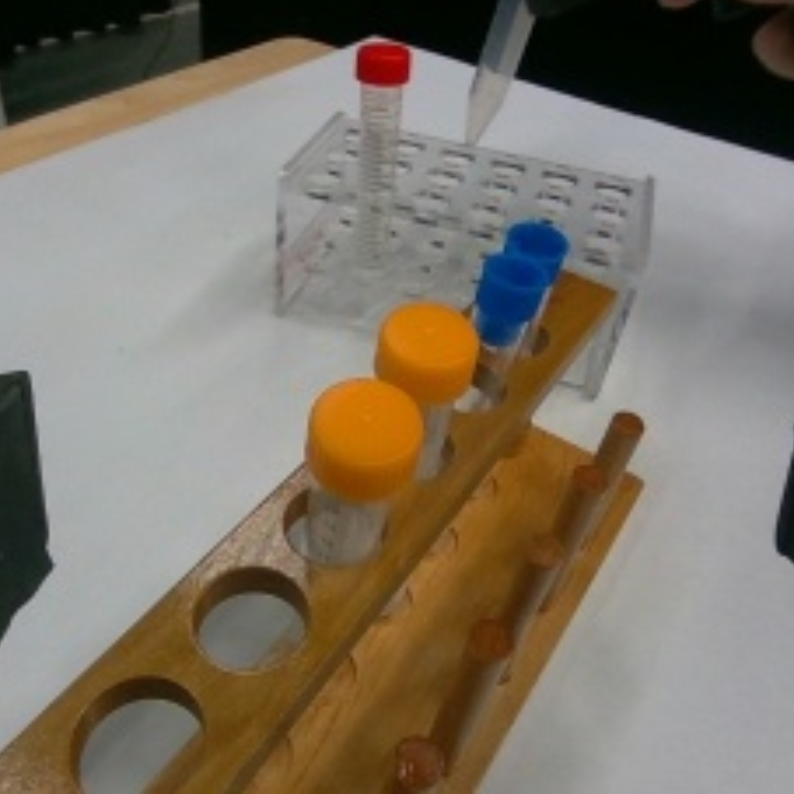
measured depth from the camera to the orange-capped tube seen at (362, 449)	13.2 centimetres
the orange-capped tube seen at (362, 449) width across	1.9 centimetres
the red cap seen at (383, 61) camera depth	28.3 centimetres
